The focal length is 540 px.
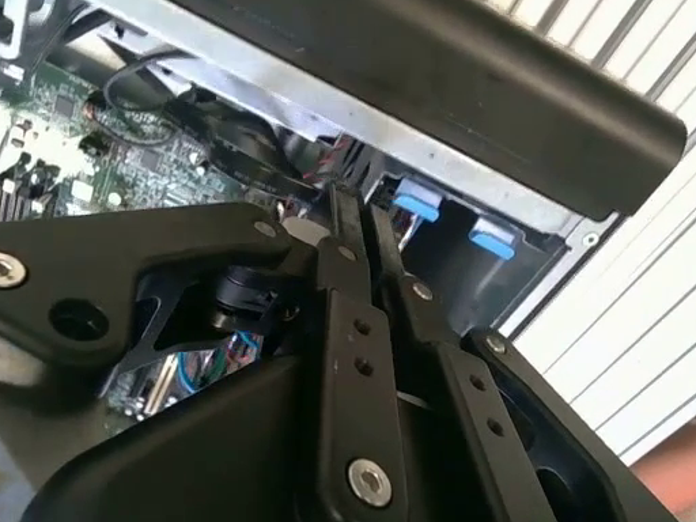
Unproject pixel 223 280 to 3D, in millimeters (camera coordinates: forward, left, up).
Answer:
(105, 24, -4)

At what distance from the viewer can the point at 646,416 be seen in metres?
0.459

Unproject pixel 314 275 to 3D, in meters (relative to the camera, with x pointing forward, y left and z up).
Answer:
(0.110, 0.007, -0.003)

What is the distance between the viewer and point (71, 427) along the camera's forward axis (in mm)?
67

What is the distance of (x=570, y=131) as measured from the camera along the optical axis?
16.1 centimetres

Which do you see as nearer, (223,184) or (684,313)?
(223,184)

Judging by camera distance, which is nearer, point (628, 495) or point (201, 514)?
point (201, 514)

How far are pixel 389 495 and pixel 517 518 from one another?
18 mm

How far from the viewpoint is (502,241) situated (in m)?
0.191

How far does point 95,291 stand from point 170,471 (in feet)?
0.088

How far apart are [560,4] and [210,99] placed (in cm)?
20.3

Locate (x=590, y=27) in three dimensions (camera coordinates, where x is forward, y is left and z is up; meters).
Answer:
(0.292, -0.133, 0.128)

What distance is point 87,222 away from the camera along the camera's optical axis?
0.085 metres

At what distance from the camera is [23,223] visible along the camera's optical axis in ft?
0.254

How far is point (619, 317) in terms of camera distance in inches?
15.81

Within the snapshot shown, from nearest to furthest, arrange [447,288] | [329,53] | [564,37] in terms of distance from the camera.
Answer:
[329,53], [447,288], [564,37]

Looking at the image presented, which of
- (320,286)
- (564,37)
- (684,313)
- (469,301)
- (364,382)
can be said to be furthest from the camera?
(684,313)

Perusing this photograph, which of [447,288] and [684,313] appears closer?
[447,288]

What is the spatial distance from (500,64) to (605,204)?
5.7 cm

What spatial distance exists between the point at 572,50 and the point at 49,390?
314mm

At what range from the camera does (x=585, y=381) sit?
0.439 m

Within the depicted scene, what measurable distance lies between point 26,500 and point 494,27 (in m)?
0.153

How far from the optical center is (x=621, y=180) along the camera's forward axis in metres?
0.167
